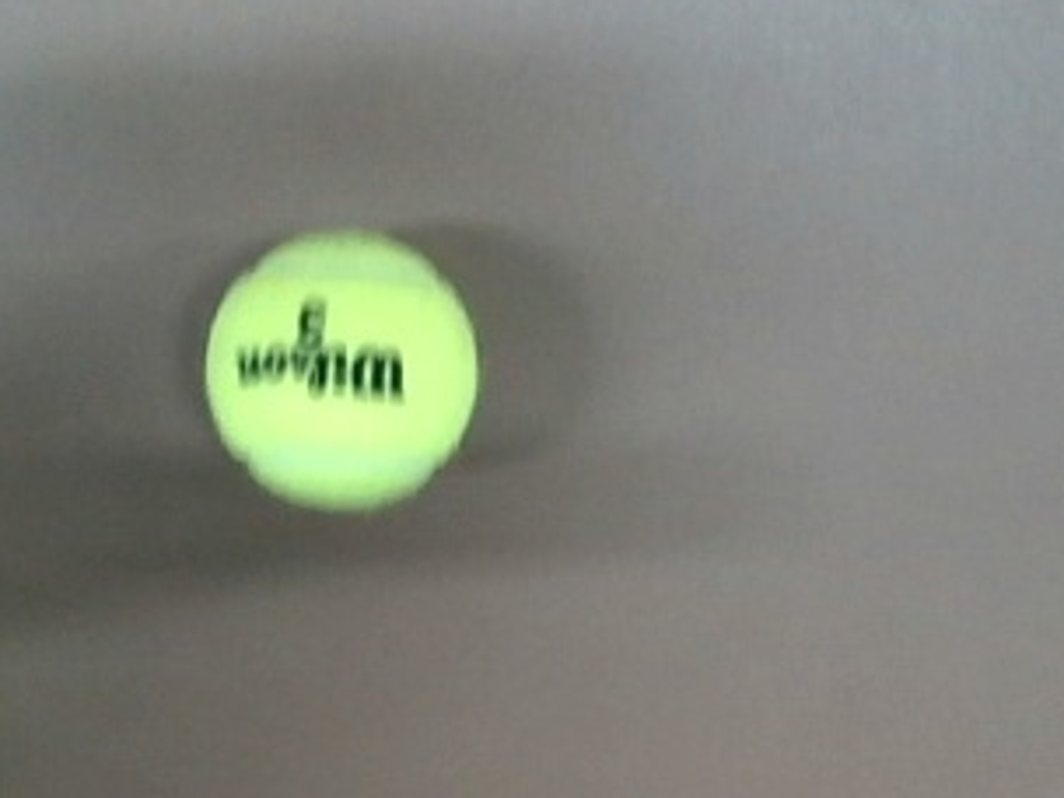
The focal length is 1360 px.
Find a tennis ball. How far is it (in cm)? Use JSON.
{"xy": [341, 358], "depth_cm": 32.1}
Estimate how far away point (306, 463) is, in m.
0.33
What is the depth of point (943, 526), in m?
0.40
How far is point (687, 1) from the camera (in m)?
0.35
